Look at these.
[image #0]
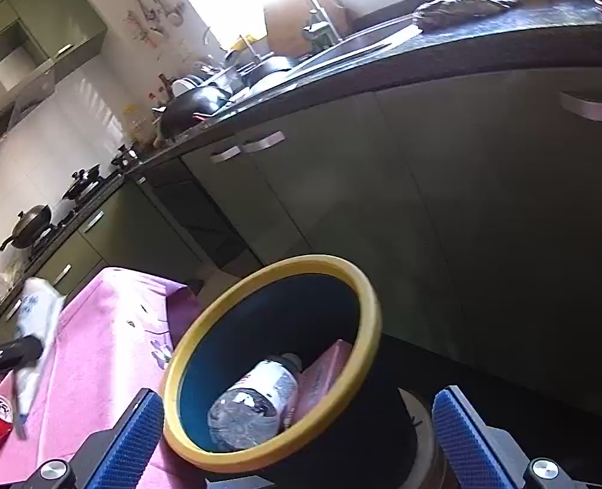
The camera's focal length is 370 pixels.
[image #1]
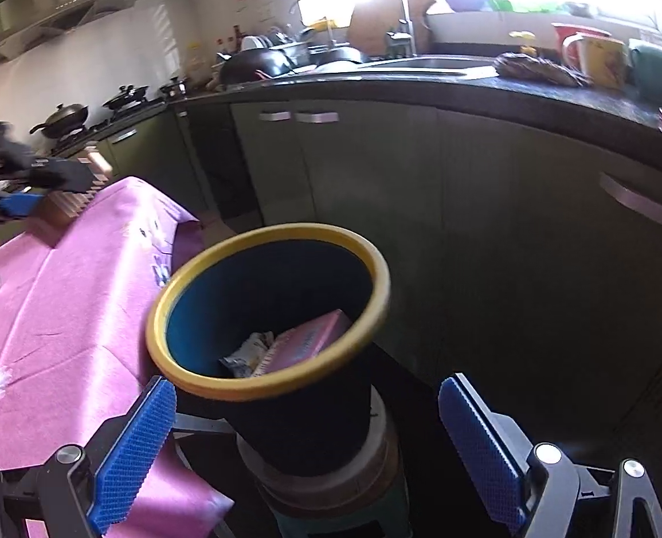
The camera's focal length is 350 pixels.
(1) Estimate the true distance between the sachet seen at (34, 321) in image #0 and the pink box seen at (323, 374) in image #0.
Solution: 255 mm.
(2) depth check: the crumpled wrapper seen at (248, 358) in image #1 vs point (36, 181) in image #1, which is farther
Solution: The crumpled wrapper seen at (248, 358) in image #1.
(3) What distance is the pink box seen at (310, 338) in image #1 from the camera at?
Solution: 341 mm.
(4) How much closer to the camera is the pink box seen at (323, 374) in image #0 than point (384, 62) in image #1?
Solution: 511 mm.
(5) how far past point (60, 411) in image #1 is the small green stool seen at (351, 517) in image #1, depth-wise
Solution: 268 mm.
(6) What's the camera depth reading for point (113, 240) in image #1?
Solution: 375 mm.
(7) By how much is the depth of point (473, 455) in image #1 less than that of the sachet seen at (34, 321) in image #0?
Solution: 135 mm.
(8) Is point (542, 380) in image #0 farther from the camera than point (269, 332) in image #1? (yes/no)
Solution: Yes.
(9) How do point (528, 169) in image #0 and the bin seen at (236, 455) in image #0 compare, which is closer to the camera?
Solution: The bin seen at (236, 455) in image #0.
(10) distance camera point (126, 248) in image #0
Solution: 1815 mm.
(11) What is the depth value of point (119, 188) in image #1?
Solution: 504 mm.
